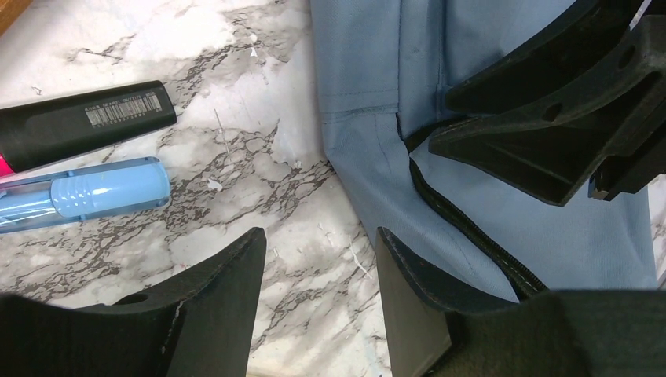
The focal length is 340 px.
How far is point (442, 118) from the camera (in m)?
0.24
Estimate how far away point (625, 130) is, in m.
0.13
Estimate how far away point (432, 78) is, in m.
0.23
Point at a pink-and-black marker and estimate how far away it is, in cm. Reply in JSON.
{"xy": [54, 129], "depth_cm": 15.3}
